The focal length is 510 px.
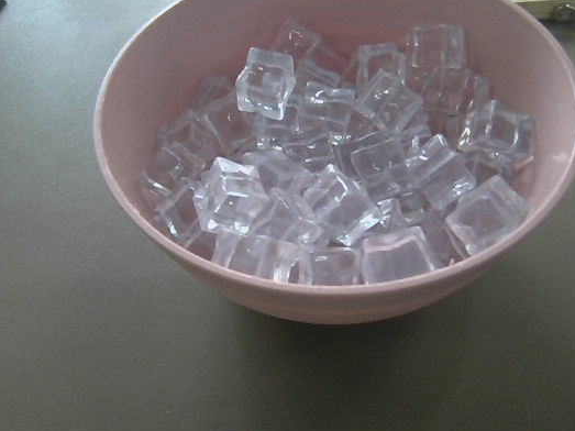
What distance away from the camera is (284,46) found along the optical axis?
0.922ft

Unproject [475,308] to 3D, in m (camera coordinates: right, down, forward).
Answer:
(0.094, 0.046, 0.257)

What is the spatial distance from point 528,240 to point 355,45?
14.4 centimetres

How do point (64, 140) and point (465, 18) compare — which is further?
point (64, 140)

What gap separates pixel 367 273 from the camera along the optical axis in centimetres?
19.2

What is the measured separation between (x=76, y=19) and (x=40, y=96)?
3.73 inches

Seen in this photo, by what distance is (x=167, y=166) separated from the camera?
0.241 m

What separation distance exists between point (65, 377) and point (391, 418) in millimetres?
157

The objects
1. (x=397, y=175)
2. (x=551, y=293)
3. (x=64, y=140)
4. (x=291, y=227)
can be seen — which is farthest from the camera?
(x=64, y=140)

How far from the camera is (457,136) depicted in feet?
0.821

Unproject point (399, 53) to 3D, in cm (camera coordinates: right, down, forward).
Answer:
(6.2, -8.9, 28.1)

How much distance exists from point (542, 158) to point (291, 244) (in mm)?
112

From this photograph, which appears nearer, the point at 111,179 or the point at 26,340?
the point at 111,179

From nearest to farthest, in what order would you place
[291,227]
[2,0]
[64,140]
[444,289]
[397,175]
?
[444,289]
[291,227]
[397,175]
[64,140]
[2,0]

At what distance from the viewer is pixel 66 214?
0.307m

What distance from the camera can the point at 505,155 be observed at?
229 millimetres

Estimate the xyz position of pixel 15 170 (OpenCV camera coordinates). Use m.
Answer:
(-0.177, -0.029, 0.331)

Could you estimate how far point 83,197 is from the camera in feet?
1.032

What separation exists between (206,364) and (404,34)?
207 mm

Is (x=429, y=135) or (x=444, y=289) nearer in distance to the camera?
(x=444, y=289)

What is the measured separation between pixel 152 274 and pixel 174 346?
0.045 m

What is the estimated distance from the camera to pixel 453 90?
0.265m

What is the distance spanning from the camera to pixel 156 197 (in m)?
0.229
